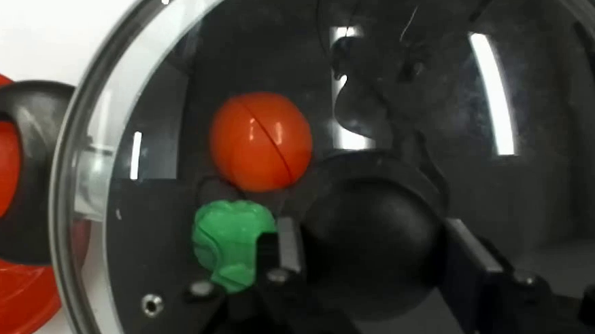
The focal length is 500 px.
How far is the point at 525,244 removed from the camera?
20.8cm

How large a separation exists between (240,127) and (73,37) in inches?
6.61

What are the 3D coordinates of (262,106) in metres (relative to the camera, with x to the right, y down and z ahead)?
(-0.015, -0.025, 0.210)

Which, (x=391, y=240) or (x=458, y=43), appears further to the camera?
(x=458, y=43)

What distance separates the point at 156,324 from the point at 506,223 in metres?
0.158

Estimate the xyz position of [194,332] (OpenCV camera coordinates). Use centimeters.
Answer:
(-2.1, 3.4, 9.9)

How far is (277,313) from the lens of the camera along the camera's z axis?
4.27 inches

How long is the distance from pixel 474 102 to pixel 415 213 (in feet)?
0.244

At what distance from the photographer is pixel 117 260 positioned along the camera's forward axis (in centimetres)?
21.1

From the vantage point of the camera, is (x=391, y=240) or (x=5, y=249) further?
(x=5, y=249)

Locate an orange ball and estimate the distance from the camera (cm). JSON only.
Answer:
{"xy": [261, 141], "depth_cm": 20.9}

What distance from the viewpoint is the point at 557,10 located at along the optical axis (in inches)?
8.04

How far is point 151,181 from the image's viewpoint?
0.213m

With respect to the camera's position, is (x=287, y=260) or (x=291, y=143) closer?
(x=287, y=260)

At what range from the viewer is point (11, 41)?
0.312m

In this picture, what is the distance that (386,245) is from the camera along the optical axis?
0.156 metres

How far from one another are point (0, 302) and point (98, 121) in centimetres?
15.9

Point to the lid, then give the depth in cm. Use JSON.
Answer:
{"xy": [572, 174], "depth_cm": 20.9}

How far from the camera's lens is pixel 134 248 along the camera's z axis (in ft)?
0.695
